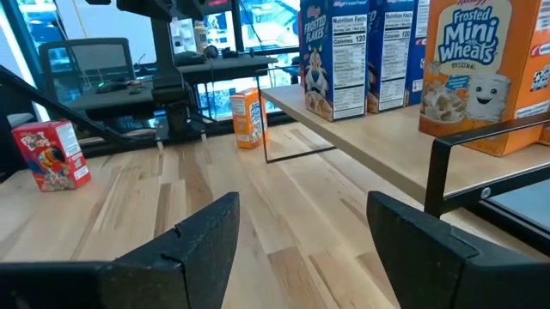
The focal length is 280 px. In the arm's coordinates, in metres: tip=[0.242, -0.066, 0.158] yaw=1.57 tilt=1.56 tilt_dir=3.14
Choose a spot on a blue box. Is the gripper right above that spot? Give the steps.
Blue box: pixel (333, 20)
Going straight down, the gripper lands: below the image
Offset right in the image: about 0.043 m
Offset up in the image: about 0.186 m
Image right, in the arm's axes = (cos(yaw), sin(yaw)) = (cos(1.57), sin(1.57)) = (0.001, 1.000)
Image up, in the arm's axes = (-sin(yaw), cos(yaw)) = (-1.000, 0.001)
Move = offset right * image right + offset up * image up = 0.043 * (0.001, 1.000) + 0.186 * (-1.000, 0.001) = (-0.186, 0.043) m
Target = tip + move = (0.242, -0.066) + (-0.186, 0.043) = (0.056, -0.023) m
Length of the move = sqrt((-0.186)^2 + 0.043^2) = 0.191 m
Lined up (within 0.02 m)? 0.191 >= 0.02, so no
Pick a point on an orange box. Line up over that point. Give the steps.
Orange box: pixel (487, 48)
Going straight down, the gripper lands: below the image
Offset right in the image: about 0.129 m
Offset up in the image: about 0.099 m
Image right, in the arm's axes = (cos(yaw), sin(yaw)) = (cos(1.57), sin(1.57)) = (0.001, 1.000)
Image up, in the arm's axes = (-sin(yaw), cos(yaw)) = (-1.000, 0.001)
Move = offset right * image right + offset up * image up = 0.129 * (0.001, 1.000) + 0.099 * (-1.000, 0.001) = (-0.099, 0.129) m
Target = tip + move = (0.242, -0.066) + (-0.099, 0.129) = (0.143, 0.063) m
Length of the move = sqrt((-0.099)^2 + 0.129^2) = 0.163 m
Lined up before moving (within 0.02 m)? 0.163 >= 0.02, so no
